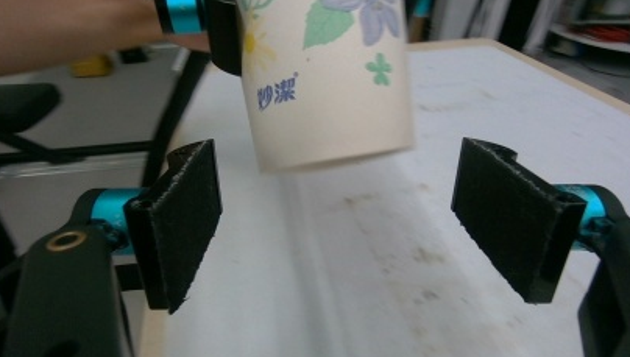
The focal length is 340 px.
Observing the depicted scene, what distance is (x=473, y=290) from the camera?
21.6cm

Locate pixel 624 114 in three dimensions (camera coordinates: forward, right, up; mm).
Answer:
(384, 347, 72)

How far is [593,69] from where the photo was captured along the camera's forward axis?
7.249 feet

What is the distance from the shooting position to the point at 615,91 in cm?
197.7

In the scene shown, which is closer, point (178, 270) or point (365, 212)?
point (178, 270)

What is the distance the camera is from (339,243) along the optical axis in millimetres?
246

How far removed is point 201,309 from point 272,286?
0.04 m

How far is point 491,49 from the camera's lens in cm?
56.6

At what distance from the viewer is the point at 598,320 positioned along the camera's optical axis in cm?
6.3

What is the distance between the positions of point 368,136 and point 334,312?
14.2 cm

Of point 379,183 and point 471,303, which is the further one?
point 379,183

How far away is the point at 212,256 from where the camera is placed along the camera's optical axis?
237mm

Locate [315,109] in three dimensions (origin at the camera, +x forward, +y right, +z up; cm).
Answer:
(9.7, 0.0, 2.0)

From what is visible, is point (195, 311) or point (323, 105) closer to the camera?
point (323, 105)

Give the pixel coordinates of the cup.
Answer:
(331, 78)

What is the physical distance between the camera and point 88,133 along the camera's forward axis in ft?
4.89

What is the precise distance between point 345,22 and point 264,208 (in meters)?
0.20

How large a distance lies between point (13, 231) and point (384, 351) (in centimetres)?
132.3
